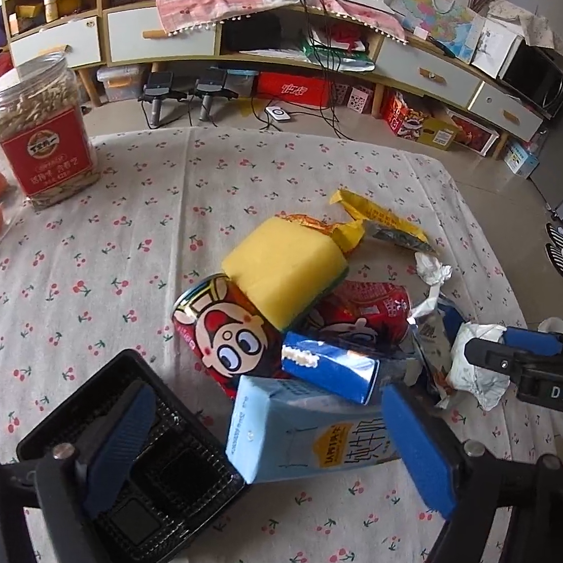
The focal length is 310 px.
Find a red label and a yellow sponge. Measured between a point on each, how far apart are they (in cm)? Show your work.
Red label: pixel (50, 153), depth ~ 21.4 cm
Yellow sponge: pixel (286, 263), depth ~ 18.0 cm
Gap across the image ~ 24.2 cm
Depth gap = 21.4 - 18.0 = 3.4 cm
Total distance = sqrt(gap across the image**2 + depth gap**2) = sqrt(24.2**2 + 3.4**2) = 24.4 cm
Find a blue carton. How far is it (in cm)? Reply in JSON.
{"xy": [346, 368], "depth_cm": 14.4}
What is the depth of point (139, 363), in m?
0.175
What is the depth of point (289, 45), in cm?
82.8
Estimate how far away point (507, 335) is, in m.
0.199
